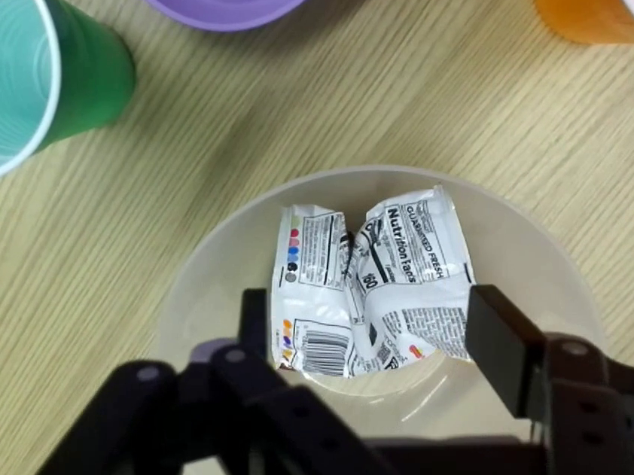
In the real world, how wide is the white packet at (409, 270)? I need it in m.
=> 0.059
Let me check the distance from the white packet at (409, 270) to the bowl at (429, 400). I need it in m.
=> 0.108
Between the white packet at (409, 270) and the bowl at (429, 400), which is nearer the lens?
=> white packet
